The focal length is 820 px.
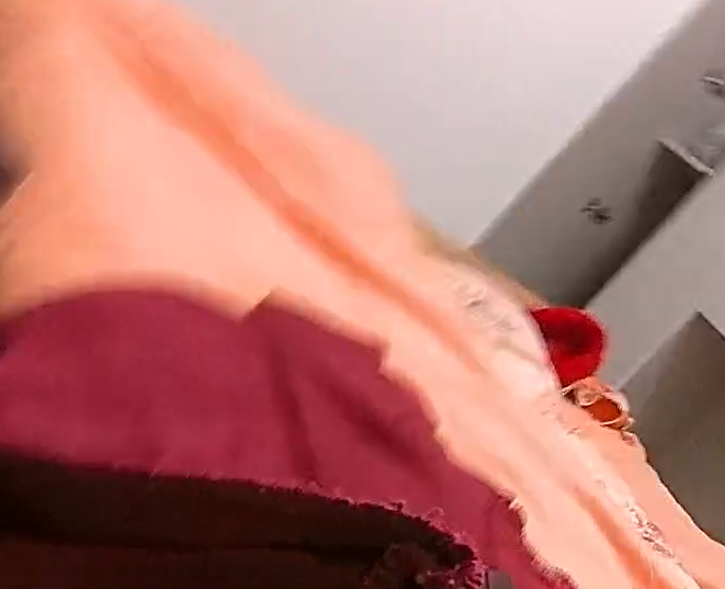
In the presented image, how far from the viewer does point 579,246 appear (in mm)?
2642

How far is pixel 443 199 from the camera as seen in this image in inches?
93.24

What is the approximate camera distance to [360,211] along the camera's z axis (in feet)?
2.965

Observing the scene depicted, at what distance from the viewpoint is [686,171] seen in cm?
260.7

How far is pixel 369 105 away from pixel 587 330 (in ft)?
2.823

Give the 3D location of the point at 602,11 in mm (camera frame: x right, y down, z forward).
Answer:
(656, -820, 2145)

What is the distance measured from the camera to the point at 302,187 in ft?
2.700

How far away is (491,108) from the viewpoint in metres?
2.234

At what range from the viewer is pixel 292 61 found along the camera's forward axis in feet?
6.305

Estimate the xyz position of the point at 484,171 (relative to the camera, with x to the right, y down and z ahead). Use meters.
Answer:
(0.351, -0.364, 2.355)

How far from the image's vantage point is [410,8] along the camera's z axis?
1.945m

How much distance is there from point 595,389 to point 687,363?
872 mm

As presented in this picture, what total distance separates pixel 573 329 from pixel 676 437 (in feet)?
3.920

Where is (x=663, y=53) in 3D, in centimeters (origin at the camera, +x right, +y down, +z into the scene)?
(89.4, -76.2, 229.7)

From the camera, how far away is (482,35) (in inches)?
81.61
